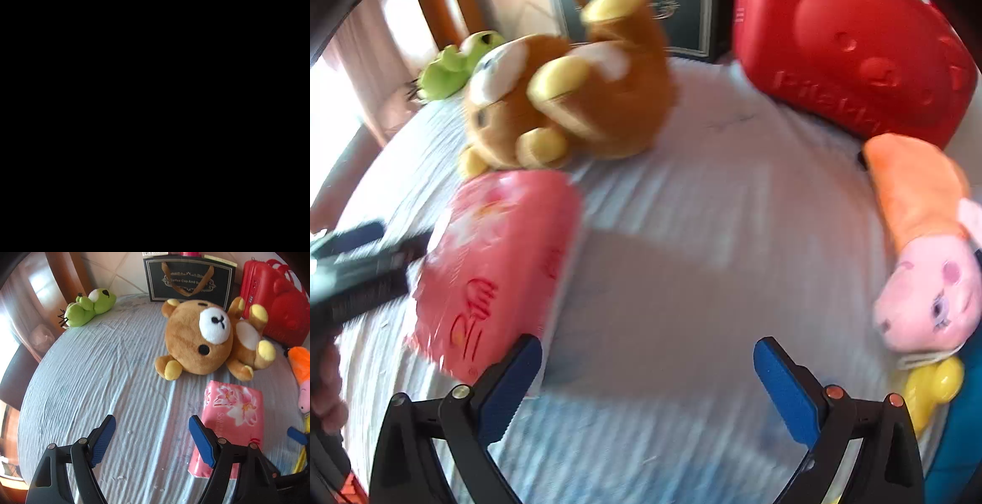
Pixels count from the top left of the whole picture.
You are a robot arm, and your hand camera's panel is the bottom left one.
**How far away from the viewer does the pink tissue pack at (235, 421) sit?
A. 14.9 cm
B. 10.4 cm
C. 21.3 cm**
B.

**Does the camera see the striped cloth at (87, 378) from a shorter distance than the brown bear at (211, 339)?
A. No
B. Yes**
A.

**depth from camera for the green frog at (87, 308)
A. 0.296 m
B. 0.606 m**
A.

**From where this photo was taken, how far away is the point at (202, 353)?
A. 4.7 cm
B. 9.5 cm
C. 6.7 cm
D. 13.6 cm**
D.

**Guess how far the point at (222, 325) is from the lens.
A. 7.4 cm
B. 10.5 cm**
B.

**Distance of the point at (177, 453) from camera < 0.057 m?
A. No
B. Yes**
A.

